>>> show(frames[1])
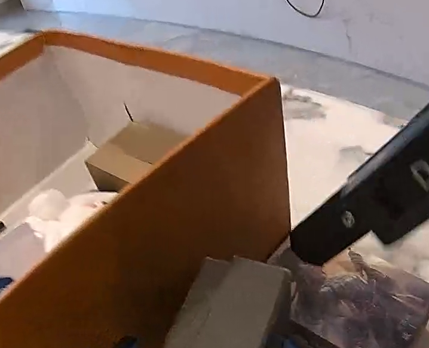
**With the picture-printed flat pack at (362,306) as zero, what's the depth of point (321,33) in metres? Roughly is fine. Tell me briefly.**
Something like 1.0 m.

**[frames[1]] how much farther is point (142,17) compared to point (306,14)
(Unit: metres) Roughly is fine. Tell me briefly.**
Around 0.5 m, I think.

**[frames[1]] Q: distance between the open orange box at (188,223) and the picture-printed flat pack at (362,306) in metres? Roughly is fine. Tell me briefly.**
approx 0.1 m

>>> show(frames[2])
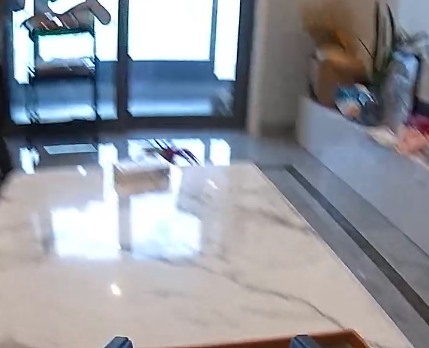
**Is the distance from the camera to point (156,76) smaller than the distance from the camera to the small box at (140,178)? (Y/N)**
N.

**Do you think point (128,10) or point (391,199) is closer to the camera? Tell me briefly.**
Point (391,199), I think.

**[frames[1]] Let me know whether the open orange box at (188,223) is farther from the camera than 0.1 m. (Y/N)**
Y.

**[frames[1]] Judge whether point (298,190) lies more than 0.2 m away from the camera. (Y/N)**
Y.

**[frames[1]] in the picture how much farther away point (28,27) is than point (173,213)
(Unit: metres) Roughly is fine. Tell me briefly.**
Approximately 1.9 m.

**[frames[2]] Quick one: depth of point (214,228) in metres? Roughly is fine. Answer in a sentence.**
Point (214,228) sits about 0.8 m away.

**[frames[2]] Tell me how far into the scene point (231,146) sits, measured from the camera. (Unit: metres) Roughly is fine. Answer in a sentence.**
Its depth is about 2.7 m.

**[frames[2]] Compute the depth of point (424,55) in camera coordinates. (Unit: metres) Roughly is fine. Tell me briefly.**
Close to 1.9 m.

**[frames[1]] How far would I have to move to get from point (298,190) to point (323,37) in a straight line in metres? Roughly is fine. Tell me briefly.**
Around 1.0 m.

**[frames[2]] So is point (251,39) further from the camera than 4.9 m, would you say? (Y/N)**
N.

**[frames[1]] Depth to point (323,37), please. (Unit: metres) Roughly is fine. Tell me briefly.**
1.2 m from the camera.

